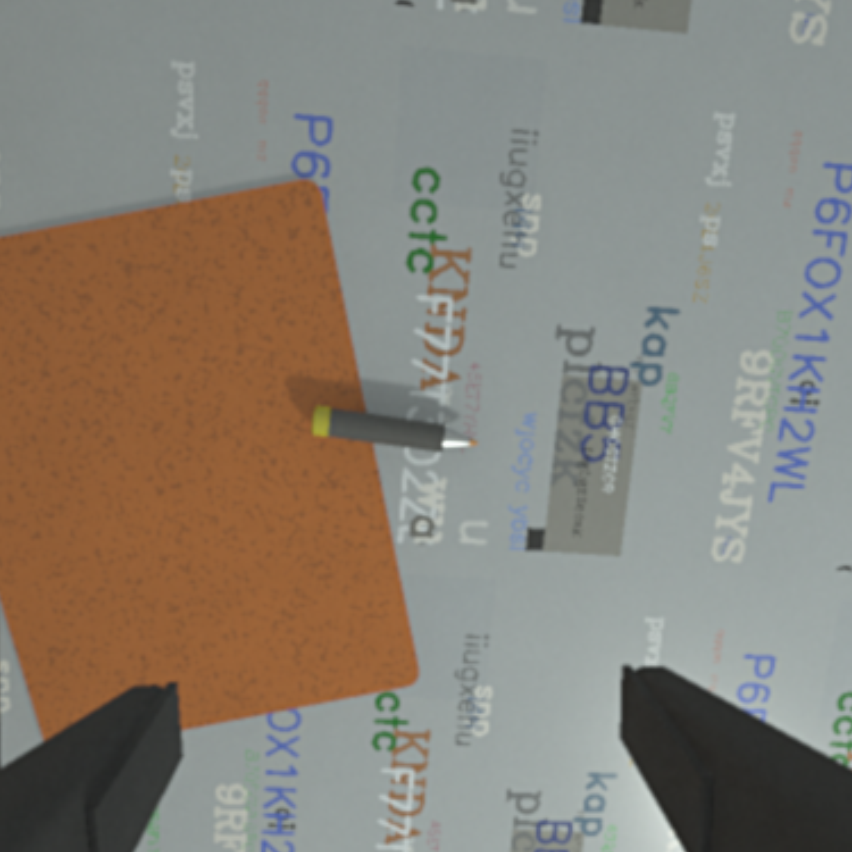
In this wrist-cam shot, is the spot at pixel (446, 721) right of the fingers? Reply YES or NO. YES
fingertips to the marker at (387, 430), forward component along the tool axis only? [m] Number only. 0.223
Does pointing the jaws straight at the marker at (387, 430) require an upward or a downward shift in the gripper camera image? up
Give the straight-line distance between the spot at pixel (628, 314) and the tool tip. [m] Number only. 0.280
